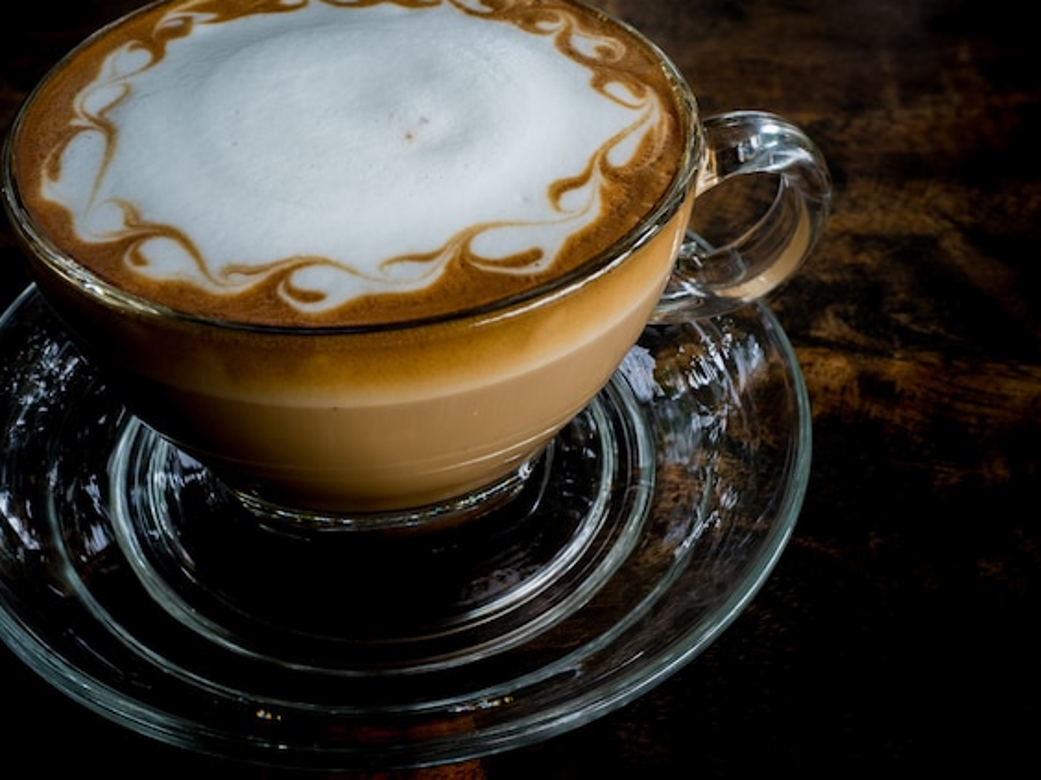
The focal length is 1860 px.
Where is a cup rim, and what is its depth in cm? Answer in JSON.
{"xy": [451, 316], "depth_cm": 25.3}
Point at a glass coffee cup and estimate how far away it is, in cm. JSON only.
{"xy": [381, 225], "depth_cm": 26.4}
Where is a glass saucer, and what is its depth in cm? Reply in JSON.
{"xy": [353, 598], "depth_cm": 30.0}
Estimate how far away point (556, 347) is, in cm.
26.8
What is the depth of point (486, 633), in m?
0.290
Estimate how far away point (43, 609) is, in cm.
28.6
